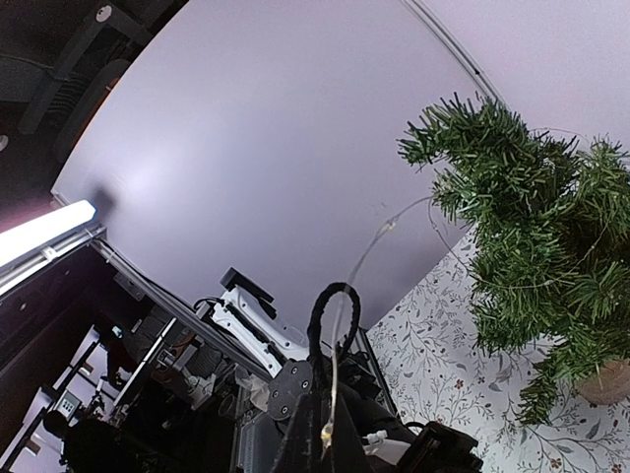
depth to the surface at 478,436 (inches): 16.5
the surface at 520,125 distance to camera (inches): 7.7
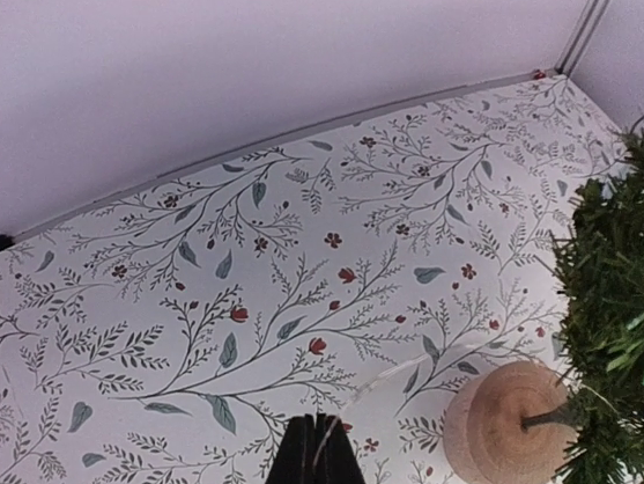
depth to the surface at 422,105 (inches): 20.1
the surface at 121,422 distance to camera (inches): 11.0
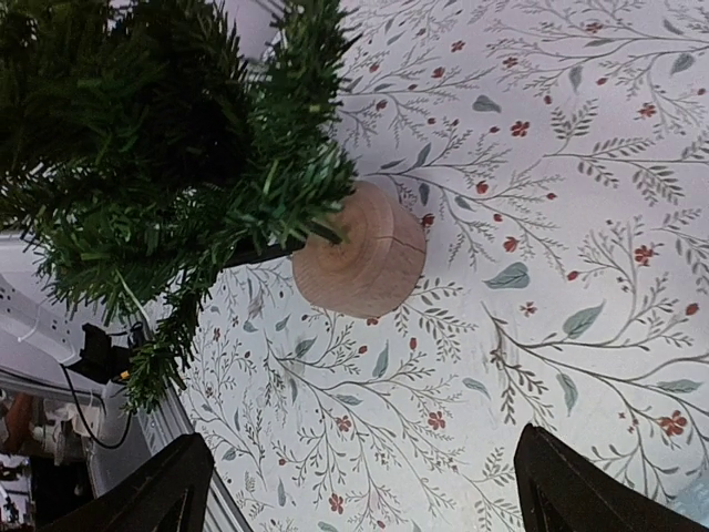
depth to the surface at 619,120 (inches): 8.7
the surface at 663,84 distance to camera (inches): 7.9
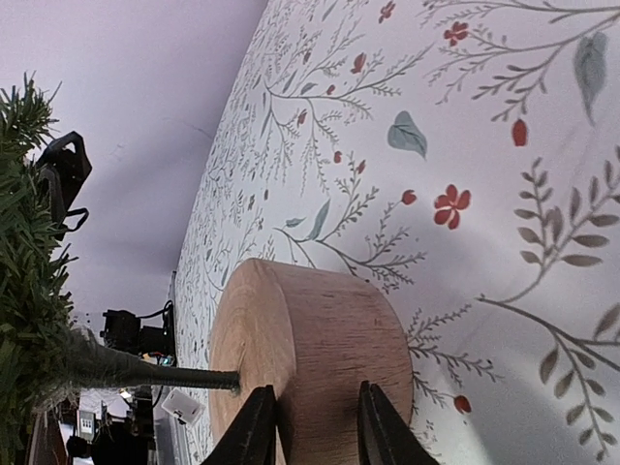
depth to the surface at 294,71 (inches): 11.8
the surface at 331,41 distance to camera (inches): 9.3
